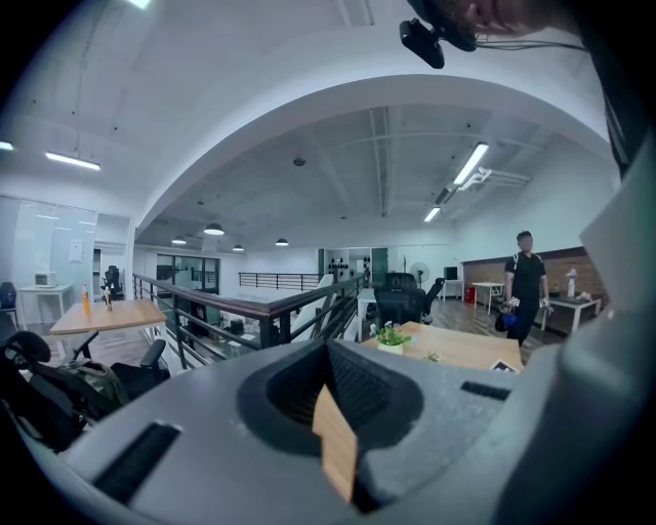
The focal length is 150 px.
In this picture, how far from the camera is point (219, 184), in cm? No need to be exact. 318 cm
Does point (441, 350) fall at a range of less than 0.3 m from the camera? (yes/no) no
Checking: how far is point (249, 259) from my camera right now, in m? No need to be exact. 5.47 m
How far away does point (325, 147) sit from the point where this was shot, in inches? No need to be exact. 97 in
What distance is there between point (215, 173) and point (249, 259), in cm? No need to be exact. 332 cm
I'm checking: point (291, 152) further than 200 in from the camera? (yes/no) no
